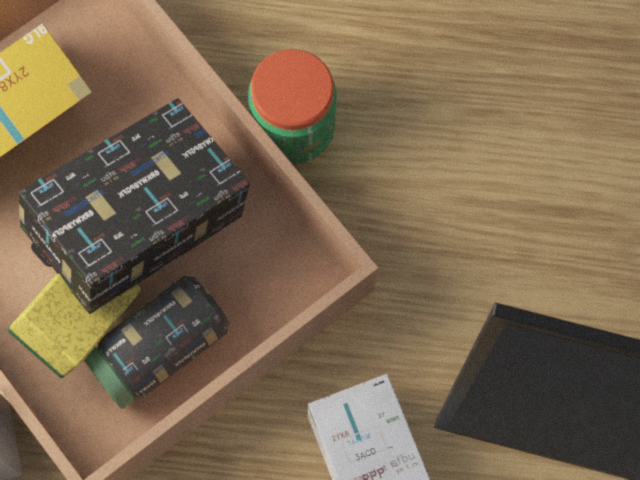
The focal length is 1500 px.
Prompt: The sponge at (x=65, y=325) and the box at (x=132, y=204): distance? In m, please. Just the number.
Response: 0.11

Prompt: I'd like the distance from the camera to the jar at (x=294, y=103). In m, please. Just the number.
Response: 1.25

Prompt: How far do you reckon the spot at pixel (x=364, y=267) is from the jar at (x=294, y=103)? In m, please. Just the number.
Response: 0.15

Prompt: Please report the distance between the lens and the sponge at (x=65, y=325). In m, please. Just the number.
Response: 1.20

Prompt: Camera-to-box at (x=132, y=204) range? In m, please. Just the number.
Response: 1.19

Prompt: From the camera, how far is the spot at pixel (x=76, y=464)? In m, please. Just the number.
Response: 1.25

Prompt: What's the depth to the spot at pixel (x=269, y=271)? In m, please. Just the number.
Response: 1.30

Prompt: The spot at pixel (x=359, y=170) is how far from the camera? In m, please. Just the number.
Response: 1.33

